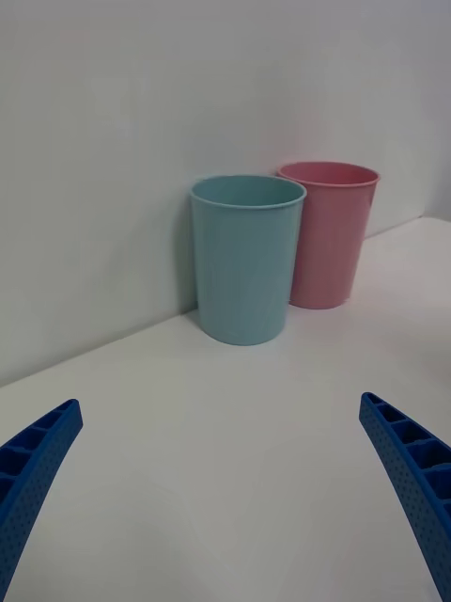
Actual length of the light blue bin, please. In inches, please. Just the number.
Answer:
10.6
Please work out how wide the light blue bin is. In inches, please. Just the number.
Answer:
5.7
